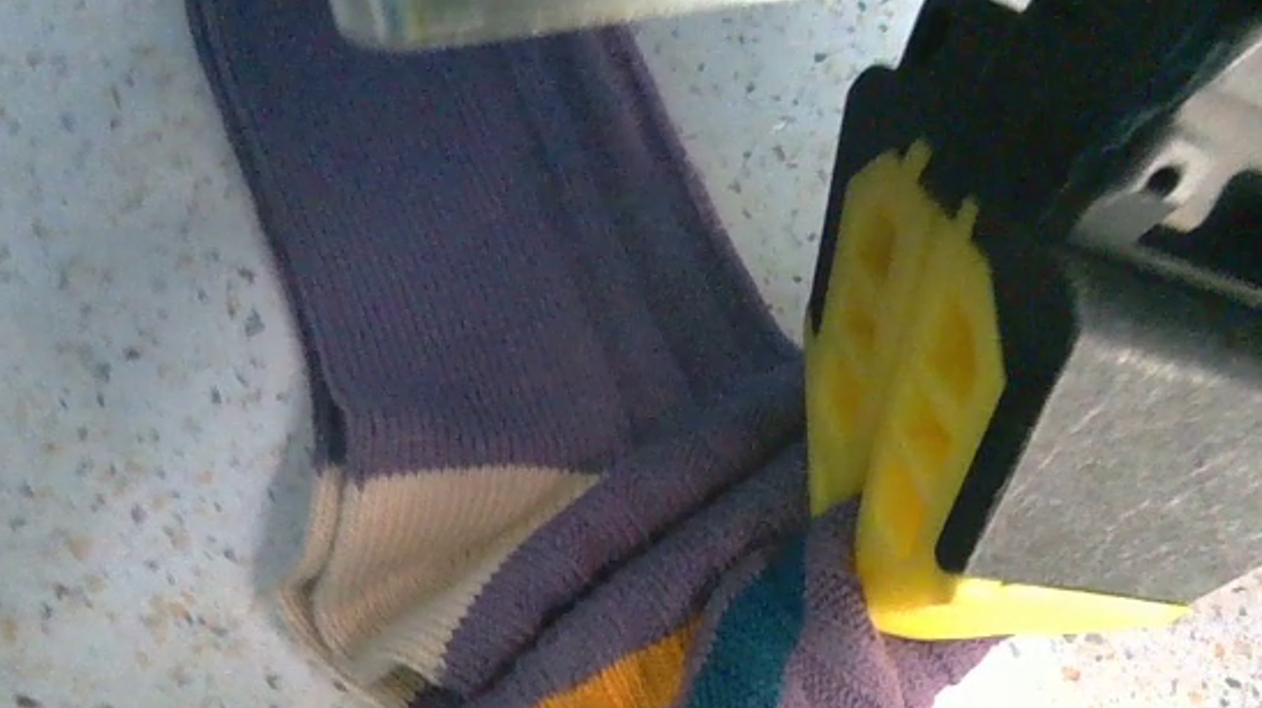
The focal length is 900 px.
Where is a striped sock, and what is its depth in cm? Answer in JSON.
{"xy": [568, 566], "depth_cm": 13.4}
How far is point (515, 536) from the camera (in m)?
0.141
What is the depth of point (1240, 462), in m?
0.088
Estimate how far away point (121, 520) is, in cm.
15.0
